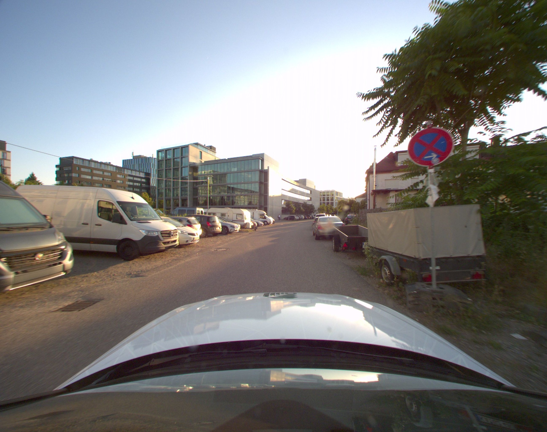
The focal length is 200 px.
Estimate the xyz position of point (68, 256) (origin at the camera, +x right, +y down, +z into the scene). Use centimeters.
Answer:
(-475, 94, 465)

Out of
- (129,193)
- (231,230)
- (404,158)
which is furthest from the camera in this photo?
(231,230)

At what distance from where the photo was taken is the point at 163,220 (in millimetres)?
8700

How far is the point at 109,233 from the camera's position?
718 cm

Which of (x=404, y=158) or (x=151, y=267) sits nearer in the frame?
(x=404, y=158)

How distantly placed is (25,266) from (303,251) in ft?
25.5

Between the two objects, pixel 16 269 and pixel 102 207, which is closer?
pixel 16 269

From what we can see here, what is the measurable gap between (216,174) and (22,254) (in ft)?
210

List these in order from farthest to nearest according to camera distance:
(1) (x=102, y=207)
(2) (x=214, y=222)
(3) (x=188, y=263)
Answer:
(2) (x=214, y=222), (1) (x=102, y=207), (3) (x=188, y=263)

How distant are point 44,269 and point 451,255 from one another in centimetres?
787

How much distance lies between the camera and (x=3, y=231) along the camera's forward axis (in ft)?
12.8

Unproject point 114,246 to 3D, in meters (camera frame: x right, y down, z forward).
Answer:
(-5.73, 1.11, 7.20)

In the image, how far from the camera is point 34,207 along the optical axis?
4945 mm

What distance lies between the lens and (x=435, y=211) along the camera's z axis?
12.1ft

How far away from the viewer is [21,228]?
14.1 feet

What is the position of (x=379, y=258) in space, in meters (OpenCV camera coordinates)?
(2.34, 0.98, 4.69)

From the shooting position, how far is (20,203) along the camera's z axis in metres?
4.78

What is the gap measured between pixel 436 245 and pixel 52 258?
301 inches

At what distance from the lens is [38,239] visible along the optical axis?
4.31 meters

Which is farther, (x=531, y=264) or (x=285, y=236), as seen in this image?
(x=285, y=236)

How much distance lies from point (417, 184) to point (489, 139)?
1388 mm

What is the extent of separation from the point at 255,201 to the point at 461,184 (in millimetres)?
56185

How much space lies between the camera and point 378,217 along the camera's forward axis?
16.4 feet
